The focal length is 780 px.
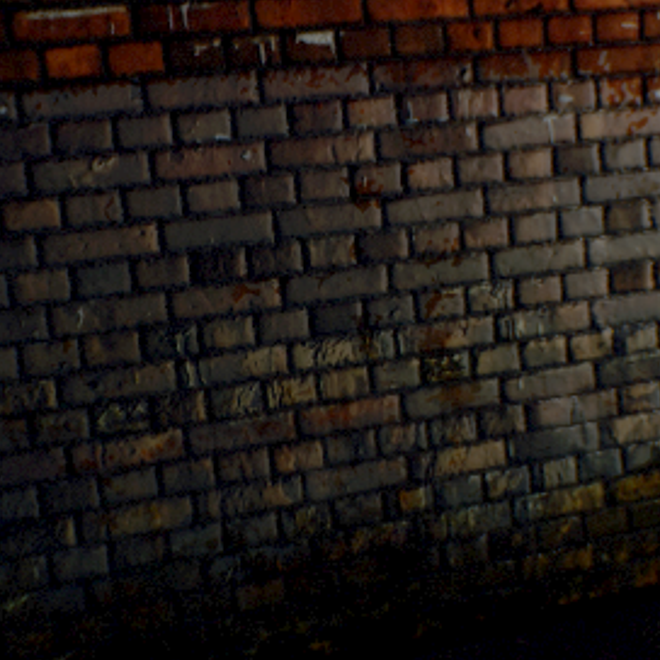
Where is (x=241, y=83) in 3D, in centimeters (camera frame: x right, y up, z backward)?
(-24, 66, -205)

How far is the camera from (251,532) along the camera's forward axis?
7.06 feet

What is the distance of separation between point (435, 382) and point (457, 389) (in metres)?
0.07

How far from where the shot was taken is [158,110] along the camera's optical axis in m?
1.99

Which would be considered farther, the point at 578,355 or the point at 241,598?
the point at 578,355

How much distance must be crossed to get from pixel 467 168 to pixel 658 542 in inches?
52.2

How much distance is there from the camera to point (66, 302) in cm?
196

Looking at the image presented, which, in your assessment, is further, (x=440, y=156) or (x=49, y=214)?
(x=440, y=156)

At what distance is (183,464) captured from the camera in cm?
208

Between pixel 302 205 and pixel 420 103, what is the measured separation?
0.45m

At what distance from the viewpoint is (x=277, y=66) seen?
6.80ft

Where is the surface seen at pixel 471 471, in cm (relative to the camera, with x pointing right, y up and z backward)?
(41, -42, -235)

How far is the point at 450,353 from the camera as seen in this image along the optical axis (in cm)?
230

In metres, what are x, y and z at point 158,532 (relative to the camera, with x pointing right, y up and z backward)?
(-0.47, -0.55, -2.07)

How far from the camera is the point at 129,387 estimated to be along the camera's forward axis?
2.02m

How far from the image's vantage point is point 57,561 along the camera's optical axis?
6.55ft

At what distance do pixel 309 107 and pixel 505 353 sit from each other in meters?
0.91

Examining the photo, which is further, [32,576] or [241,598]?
[241,598]

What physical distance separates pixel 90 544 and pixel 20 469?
28 centimetres

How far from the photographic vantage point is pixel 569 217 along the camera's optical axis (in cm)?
238

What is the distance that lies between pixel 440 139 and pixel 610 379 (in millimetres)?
904

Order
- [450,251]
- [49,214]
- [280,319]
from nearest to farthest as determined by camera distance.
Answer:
[49,214], [280,319], [450,251]

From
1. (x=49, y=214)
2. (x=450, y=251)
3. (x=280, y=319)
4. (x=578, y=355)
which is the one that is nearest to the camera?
(x=49, y=214)
